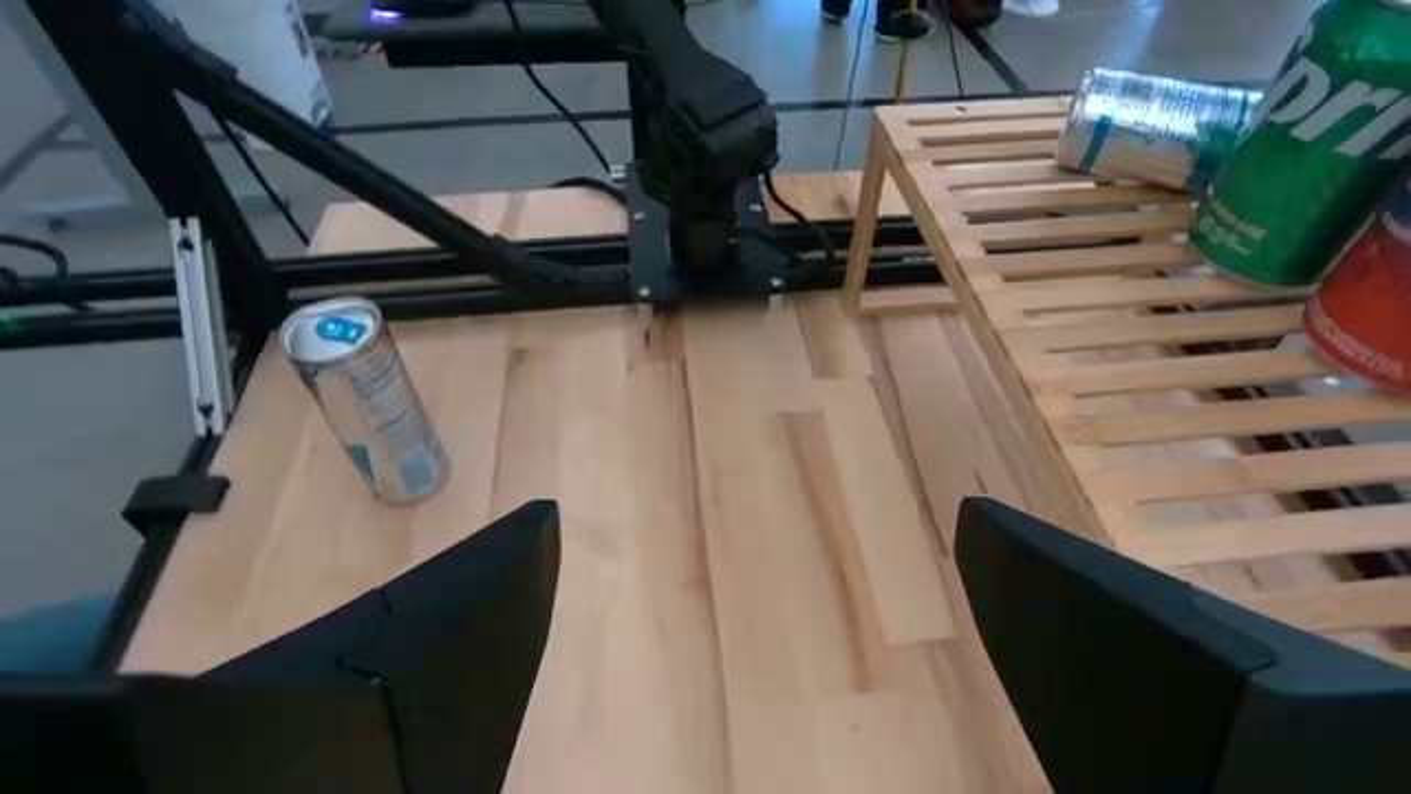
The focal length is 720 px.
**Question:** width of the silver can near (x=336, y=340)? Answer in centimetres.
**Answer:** ~5.0 centimetres

